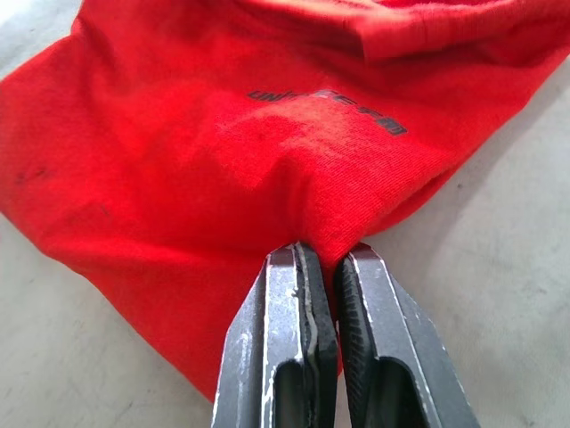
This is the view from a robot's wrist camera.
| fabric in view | True |
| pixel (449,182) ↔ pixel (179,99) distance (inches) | 5.1 |
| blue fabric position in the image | Not in this picture |
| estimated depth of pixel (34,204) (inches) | 5.8 |
